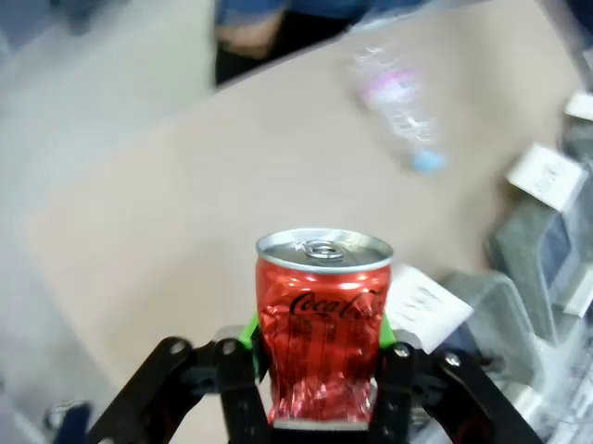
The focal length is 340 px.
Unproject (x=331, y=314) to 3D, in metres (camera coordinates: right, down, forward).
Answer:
(0.011, 0.029, 0.107)

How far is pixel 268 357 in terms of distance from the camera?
11.7cm

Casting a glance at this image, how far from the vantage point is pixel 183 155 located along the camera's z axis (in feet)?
1.099

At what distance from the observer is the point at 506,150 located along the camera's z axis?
0.475 m

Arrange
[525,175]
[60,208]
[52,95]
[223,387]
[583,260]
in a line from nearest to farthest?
[223,387]
[60,208]
[525,175]
[583,260]
[52,95]

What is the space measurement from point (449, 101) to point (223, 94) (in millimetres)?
323

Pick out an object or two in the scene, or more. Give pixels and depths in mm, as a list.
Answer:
- table (185, 231): 335 mm
- red can (322, 324): 108 mm

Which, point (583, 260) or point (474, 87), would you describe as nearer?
point (474, 87)

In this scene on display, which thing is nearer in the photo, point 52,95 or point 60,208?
point 60,208

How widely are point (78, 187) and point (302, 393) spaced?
318 mm

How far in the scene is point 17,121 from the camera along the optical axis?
3.155 feet

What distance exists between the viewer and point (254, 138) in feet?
1.169

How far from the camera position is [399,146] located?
41.0 cm

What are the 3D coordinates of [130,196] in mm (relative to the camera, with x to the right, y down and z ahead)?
(-172, -32, 318)

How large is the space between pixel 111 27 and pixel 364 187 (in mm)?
1345

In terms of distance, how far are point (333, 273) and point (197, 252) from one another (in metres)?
0.259

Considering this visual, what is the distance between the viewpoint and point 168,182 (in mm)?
330

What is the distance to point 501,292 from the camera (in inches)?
14.15
